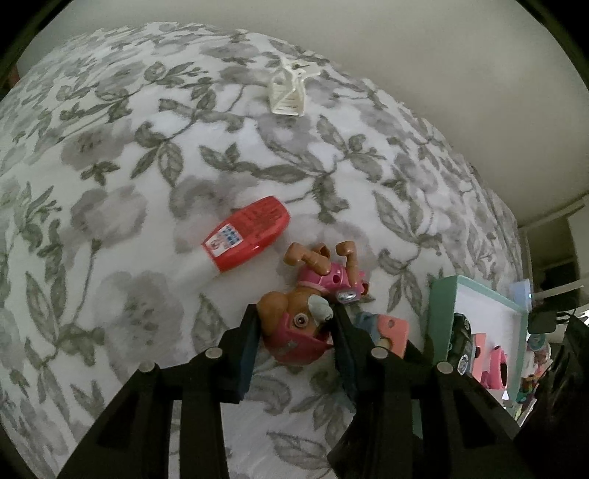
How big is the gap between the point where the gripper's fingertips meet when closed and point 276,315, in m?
0.027

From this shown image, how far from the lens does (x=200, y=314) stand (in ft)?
0.391

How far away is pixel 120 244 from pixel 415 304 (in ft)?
0.740

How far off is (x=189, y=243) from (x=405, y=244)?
169mm

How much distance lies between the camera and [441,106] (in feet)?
0.886

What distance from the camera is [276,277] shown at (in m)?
0.139

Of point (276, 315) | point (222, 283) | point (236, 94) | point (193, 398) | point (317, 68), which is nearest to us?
point (193, 398)

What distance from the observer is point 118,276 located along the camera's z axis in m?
0.107

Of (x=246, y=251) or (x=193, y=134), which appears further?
(x=193, y=134)

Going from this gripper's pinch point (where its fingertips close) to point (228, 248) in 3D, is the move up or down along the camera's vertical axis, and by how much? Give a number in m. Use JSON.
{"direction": "up", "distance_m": 0.037}

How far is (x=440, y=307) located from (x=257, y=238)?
0.159 m

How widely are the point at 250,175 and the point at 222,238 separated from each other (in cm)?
5.8

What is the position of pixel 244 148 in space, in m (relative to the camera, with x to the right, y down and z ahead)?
(-0.037, -0.079, 0.155)

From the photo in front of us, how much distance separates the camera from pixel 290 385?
0.124 meters

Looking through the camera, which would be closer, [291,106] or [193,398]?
[193,398]

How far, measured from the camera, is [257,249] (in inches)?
4.88

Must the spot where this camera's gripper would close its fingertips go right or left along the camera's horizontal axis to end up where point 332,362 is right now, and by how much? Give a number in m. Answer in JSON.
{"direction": "right", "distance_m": 0.026}

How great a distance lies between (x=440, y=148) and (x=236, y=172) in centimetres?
30.6

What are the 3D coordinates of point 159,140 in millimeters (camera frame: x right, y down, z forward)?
(-103, -86, 135)

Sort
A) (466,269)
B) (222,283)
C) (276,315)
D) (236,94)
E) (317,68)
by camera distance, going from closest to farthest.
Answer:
(276,315) < (222,283) < (317,68) < (236,94) < (466,269)

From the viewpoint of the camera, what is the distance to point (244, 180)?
0.148 meters

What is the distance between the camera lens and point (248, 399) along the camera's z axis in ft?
0.374

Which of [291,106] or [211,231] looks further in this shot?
[291,106]

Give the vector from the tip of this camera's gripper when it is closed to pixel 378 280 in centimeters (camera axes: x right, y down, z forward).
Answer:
(6.5, -1.4, 3.2)

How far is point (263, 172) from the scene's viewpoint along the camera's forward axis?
0.506 ft

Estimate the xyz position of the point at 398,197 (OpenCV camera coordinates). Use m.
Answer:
(0.098, -0.052, 0.191)

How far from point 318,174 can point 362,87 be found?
19.2 cm
